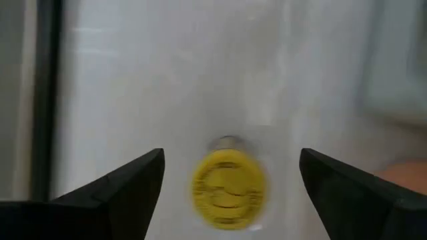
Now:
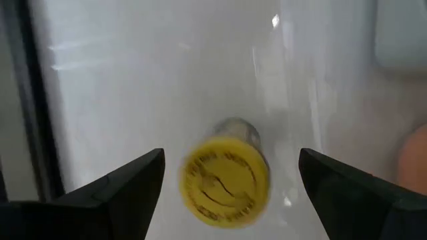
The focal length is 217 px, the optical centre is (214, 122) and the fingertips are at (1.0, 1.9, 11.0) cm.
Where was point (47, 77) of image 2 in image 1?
[64, 59]
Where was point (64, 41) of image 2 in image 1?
[89, 26]
